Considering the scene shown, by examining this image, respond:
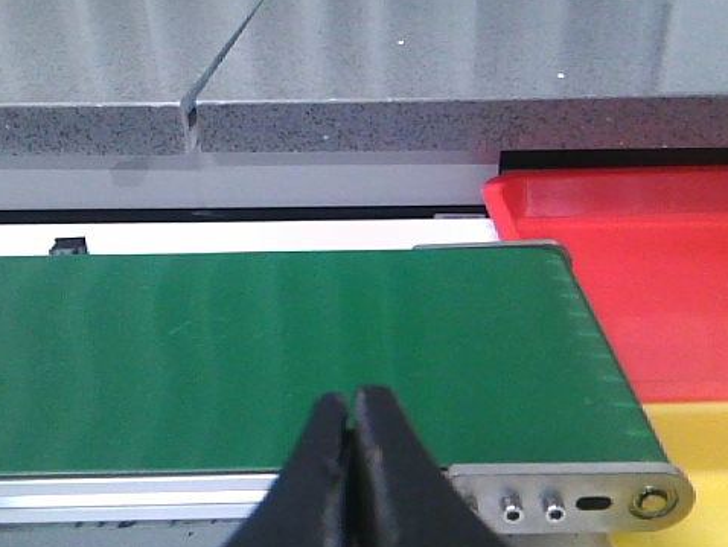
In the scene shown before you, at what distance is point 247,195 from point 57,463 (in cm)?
33.3

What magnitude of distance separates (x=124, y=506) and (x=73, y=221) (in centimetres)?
36.8

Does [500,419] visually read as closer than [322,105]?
Yes

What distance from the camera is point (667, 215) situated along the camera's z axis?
55.3cm

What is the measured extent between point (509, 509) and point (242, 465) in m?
0.090

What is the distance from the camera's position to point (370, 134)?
52.2 cm

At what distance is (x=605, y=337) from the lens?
318mm

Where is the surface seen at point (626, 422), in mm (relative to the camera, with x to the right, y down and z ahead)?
(93, 53, 272)

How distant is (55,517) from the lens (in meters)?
0.257

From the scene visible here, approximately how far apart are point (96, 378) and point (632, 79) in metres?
0.423

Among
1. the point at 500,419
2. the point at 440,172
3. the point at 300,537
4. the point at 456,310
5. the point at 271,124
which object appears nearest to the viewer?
the point at 300,537

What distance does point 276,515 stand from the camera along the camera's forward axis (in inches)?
3.14

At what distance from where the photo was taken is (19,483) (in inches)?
9.98

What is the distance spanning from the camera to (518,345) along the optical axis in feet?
1.027

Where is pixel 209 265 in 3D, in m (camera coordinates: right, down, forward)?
(-0.077, -0.004, 0.370)

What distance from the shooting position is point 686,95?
1.665ft

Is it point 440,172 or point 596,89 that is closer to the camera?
point 596,89

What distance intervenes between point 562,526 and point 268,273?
17.6 centimetres

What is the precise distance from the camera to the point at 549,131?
0.520 meters

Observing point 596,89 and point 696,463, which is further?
point 596,89

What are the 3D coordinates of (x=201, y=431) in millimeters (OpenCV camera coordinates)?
(-58, 57, 271)

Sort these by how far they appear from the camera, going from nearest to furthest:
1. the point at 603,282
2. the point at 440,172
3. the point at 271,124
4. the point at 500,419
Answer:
the point at 500,419, the point at 603,282, the point at 271,124, the point at 440,172

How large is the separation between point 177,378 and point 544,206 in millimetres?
343
